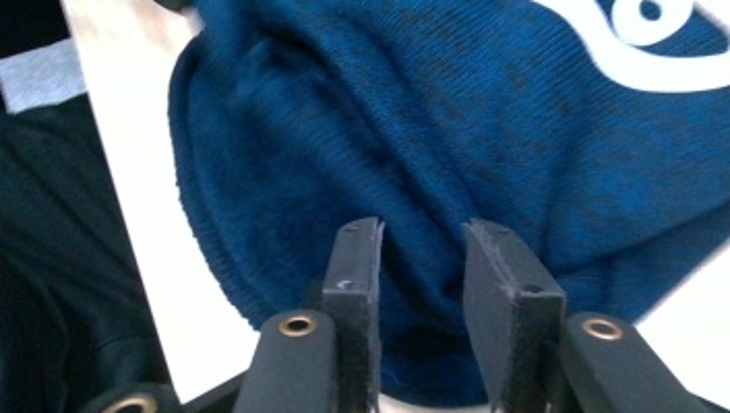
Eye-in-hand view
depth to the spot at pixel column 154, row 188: 19.3 centimeters
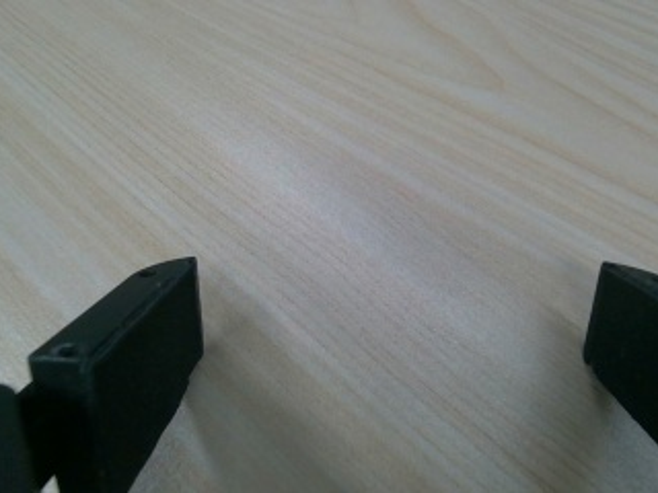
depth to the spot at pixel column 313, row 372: 10.0 centimeters
